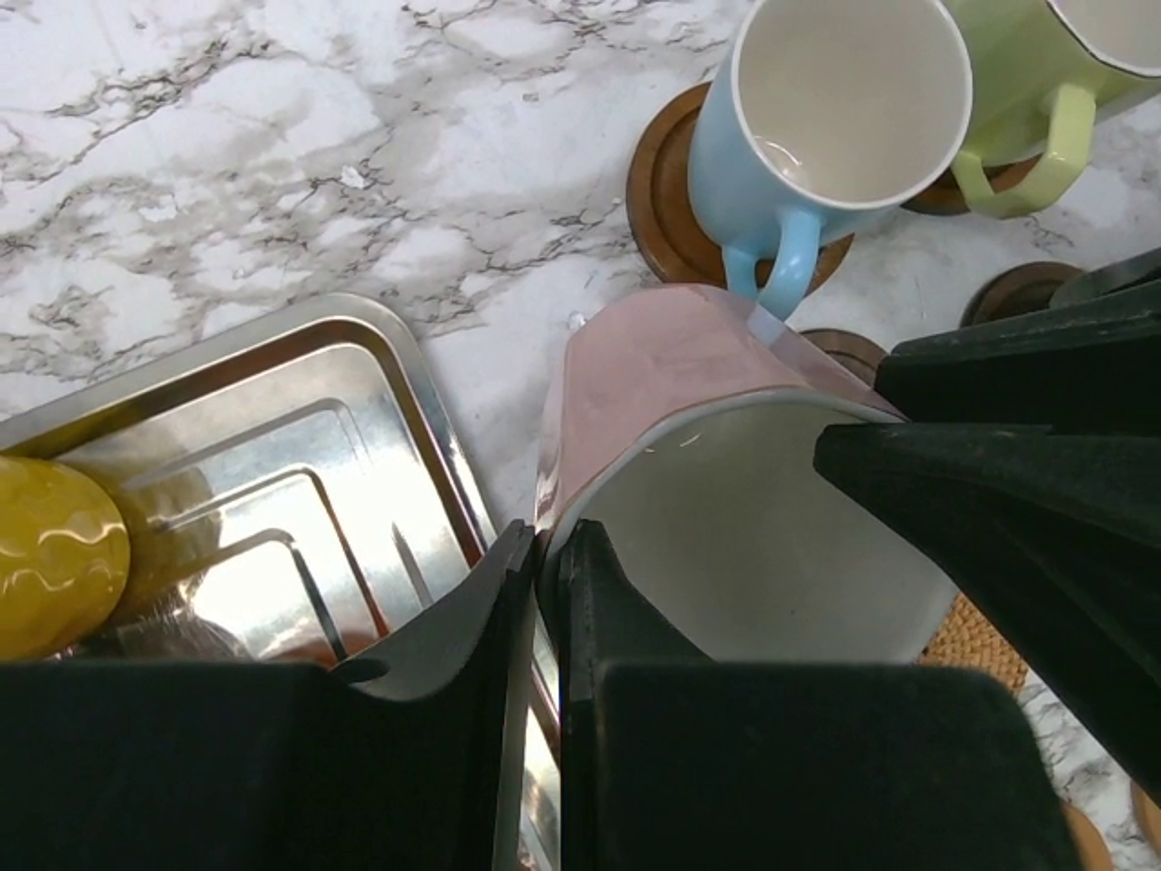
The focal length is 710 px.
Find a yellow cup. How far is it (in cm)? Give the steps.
Position in the image: (62, 527)
Endpoints: (64, 467), (64, 646)
Size in the image = 646 − 467 = 179 px
True size ≈ 7.2 cm
Distance from the camera = focal length × true size ÷ size in the image = 710 × 7.2 ÷ 179 = 28.6 cm
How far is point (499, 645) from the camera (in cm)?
8.2
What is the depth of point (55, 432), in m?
0.301
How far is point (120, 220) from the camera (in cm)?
31.3
